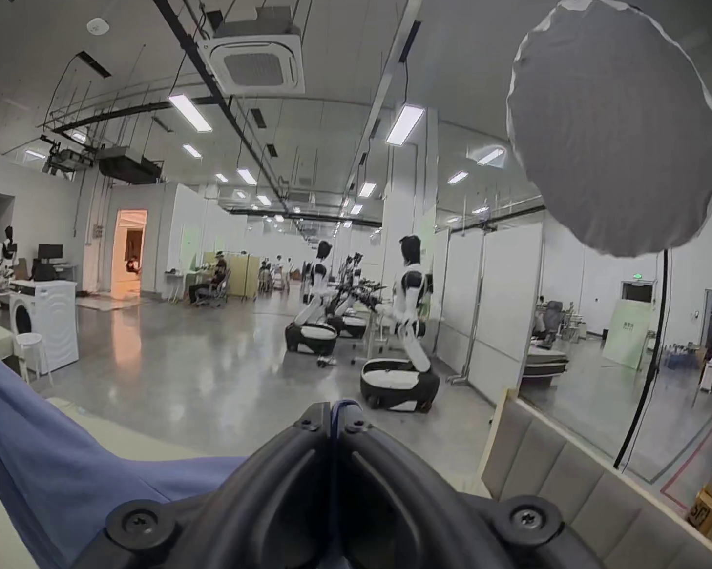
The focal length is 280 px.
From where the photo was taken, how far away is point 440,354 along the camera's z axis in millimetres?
3883

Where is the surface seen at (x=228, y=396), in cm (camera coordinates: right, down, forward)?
(-113.8, 100.9, 219.6)

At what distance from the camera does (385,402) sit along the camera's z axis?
2.272m

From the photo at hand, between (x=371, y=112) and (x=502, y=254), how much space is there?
11.966ft

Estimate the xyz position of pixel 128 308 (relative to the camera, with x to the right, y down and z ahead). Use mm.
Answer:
(-4711, 481, 4478)

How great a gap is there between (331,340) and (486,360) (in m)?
1.991

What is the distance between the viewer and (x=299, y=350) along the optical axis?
3690 mm

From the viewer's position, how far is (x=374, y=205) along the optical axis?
8152 mm

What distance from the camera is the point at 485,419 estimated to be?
2208mm

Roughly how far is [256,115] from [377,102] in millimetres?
3779

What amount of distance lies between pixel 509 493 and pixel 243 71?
376.0 cm

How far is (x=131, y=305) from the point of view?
15.569 ft

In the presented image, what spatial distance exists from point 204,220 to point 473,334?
7.649 m

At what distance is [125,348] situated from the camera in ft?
8.570

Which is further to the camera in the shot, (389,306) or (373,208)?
(373,208)

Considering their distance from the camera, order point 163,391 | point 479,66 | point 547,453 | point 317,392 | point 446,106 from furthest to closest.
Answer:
point 446,106 > point 479,66 > point 317,392 > point 163,391 > point 547,453

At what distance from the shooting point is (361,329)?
191.36 inches

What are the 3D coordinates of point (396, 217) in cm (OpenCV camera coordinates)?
(89.8, -145.7, 591.7)

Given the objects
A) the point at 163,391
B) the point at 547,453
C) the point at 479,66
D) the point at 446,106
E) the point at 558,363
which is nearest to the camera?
the point at 547,453

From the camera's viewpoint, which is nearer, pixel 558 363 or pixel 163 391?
pixel 163 391

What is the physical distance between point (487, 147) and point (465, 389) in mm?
6567

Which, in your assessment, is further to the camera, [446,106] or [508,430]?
[446,106]

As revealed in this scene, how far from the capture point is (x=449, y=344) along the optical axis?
12.039 feet
